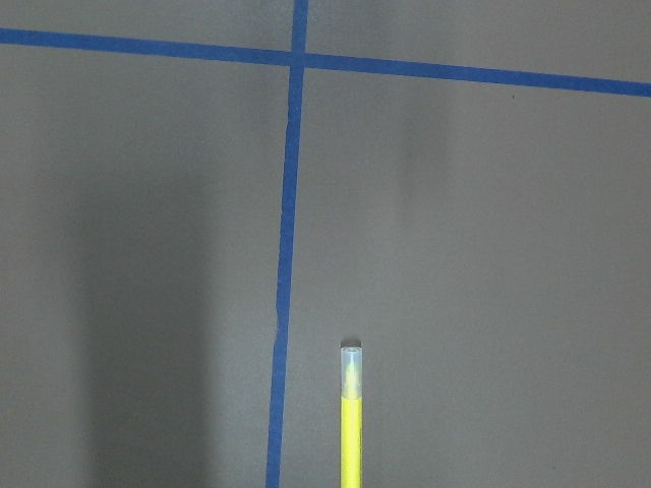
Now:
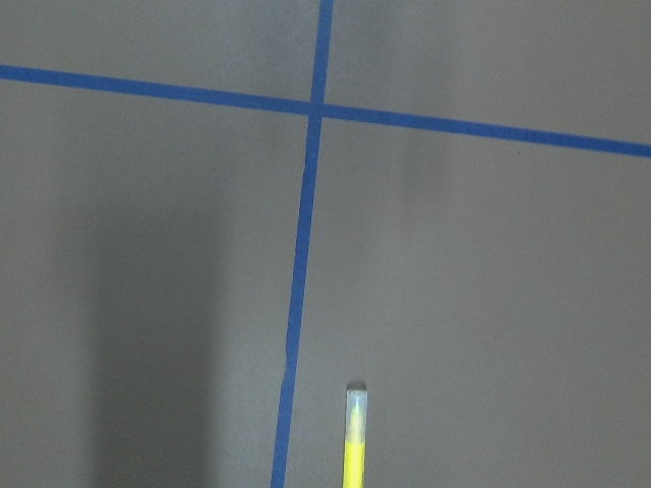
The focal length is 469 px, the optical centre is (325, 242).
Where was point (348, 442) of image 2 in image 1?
[344, 399]
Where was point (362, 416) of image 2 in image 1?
[358, 372]
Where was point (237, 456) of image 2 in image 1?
[233, 417]
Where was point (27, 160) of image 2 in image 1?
[1, 126]
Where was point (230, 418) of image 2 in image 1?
[224, 380]
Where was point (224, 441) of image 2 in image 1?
[219, 403]
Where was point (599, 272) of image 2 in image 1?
[600, 222]
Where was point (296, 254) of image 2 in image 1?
[283, 214]
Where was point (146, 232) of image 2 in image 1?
[128, 196]
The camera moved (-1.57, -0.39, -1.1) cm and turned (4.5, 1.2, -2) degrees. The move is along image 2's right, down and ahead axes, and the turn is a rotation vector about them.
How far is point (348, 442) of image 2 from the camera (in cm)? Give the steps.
In image 1: (344, 399)
Lens distortion: small
With the camera's turn undone = (344, 399) rotated by (-4.5, -1.2, 2) degrees = (328, 441)
Parallax in x = 328 − 348 = -20 px
Pixels from centre = 328 − 325 = 3 px
Depth = (focal length × move right − pixels from centre × move ahead) ÷ parallax = (469 × (-1.57) − 3 × (-1.1)) ÷ (-20) = (-736.33 − (-3.3)) ÷ (-20) = -733.03 ÷ (-20) = 36.7 cm
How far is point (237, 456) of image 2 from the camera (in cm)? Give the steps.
In image 1: (233, 417)
Lens distortion: small
With the camera's turn undone = (233, 417) rotated by (-4.5, -1.2, 2) degrees = (213, 458)
Parallax in x = 213 − 237 = -24 px
Pixels from centre = 213 − 325 = -112 px
Depth = (focal length × move right − pixels from centre × move ahead) ÷ parallax = (469 × (-1.57) − (-112) × (-1.1)) ÷ (-24) = (-736.33 − 123.2) ÷ (-24) = -859.53 ÷ (-24) = 35.8 cm
